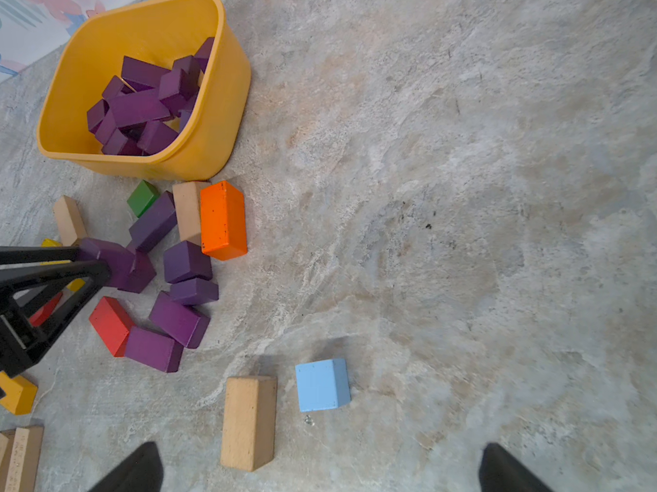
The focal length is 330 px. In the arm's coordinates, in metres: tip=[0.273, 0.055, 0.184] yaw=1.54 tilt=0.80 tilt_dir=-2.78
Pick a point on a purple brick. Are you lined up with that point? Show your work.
Purple brick: at (113, 259)
Spot straight below the gripper: (411, 404)
Offset right in the image ~ -0.282 m
Offset up in the image ~ 0.121 m
Image right, in the arm's axes = (cos(yaw), sin(yaw)) = (cos(1.54), sin(1.54)) = (0.031, 1.000)
Image up, in the arm's axes = (-sin(yaw), cos(yaw)) = (-1.000, 0.031)
Move = offset right * image right + offset up * image up = -0.282 * (0.031, 1.000) + 0.121 * (-1.000, 0.031) = (-0.130, -0.278) m
New position = tip + move = (0.273, 0.055) + (-0.130, -0.278) = (0.143, -0.223) m
Length of the move = sqrt((-0.130)**2 + (-0.278)**2) = 0.307 m
Lined up (within 0.02 m)? 0.307 >= 0.02, so no
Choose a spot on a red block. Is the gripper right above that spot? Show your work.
Red block: at (110, 324)
Spot straight below the gripper: (411, 404)
Offset right in the image ~ -0.317 m
Offset up in the image ~ 0.065 m
Image right, in the arm's axes = (cos(yaw), sin(yaw)) = (cos(1.54), sin(1.54)) = (0.031, 1.000)
Image up, in the arm's axes = (-sin(yaw), cos(yaw)) = (-1.000, 0.031)
Move = offset right * image right + offset up * image up = -0.317 * (0.031, 1.000) + 0.065 * (-1.000, 0.031) = (-0.075, -0.315) m
New position = tip + move = (0.273, 0.055) + (-0.075, -0.315) = (0.198, -0.260) m
Length of the move = sqrt((-0.075)**2 + (-0.315)**2) = 0.324 m
Lined up (within 0.02 m)? 0.324 >= 0.02, so no
